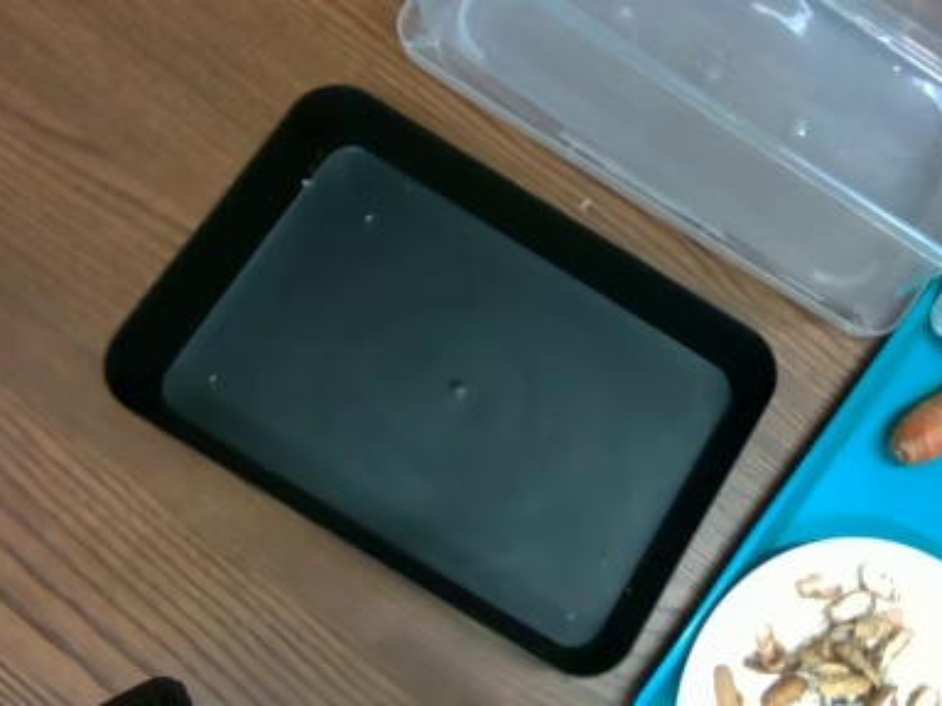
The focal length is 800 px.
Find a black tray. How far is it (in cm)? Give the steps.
Location: (396, 341)
Opposite edges: (203, 225), (695, 521)
Apparent span = √((695 - 203)² + (521 - 225)²) = 574 px
True span ≈ 27.5 cm
Distance = focal length × true span / apparent span = 800 × 27.5 / 574 = 38.3 cm
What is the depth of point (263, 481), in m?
0.380
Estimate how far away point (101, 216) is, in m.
0.392
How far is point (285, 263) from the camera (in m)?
0.399
